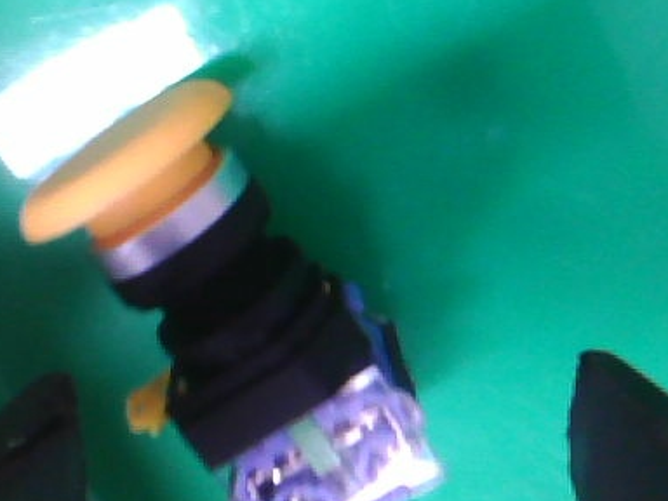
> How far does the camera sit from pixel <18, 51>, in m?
0.149 m
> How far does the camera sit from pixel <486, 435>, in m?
0.178 m
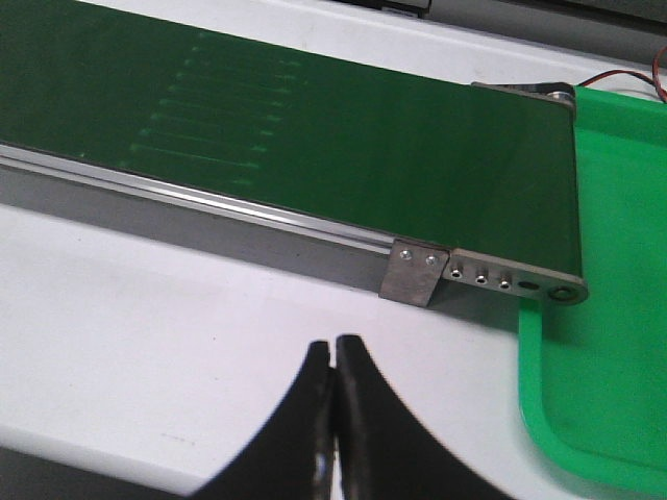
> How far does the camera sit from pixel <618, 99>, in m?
0.449 m
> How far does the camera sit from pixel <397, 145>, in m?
0.343 m
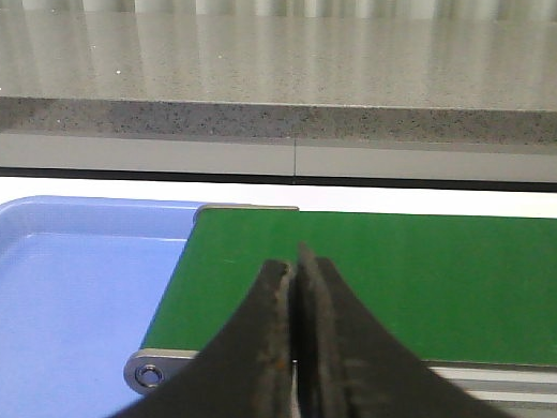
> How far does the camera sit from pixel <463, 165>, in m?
0.583 m
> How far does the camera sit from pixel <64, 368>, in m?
0.358 m
